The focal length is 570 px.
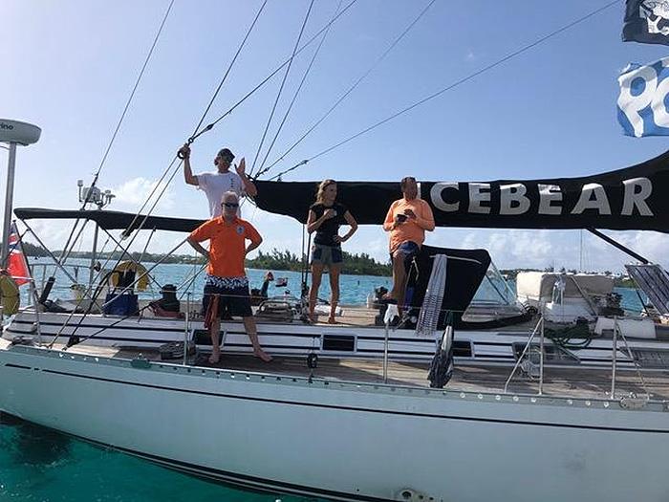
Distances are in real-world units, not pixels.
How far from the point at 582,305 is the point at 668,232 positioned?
1.22m

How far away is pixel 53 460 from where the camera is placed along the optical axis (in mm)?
5734

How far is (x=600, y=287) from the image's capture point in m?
6.95

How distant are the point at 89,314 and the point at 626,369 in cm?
570

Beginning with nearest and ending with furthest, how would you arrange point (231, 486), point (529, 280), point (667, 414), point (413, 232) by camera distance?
point (667, 414), point (231, 486), point (413, 232), point (529, 280)

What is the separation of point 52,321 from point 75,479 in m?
1.71

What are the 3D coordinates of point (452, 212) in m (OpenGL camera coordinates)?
(1.35, 0.44, -6.52)

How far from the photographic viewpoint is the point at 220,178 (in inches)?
251

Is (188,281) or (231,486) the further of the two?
(188,281)

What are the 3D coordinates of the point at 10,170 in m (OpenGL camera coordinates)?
(-3.70, 0.92, -6.54)

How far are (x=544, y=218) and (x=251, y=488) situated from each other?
4.13 meters

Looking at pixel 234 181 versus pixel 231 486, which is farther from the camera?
pixel 234 181

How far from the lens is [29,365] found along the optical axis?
5590mm

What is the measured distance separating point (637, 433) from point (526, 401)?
33.4 inches

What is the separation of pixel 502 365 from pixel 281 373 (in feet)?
7.48

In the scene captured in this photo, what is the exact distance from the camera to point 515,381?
5.16 meters

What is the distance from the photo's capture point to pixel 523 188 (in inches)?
249

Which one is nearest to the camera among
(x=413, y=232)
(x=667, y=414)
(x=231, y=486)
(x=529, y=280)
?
(x=667, y=414)

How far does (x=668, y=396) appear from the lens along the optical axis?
486 cm

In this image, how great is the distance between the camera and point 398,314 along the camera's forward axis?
5.88 metres

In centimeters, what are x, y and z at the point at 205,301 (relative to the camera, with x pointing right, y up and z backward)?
(-125, -49, -552)

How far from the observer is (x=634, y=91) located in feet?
22.4
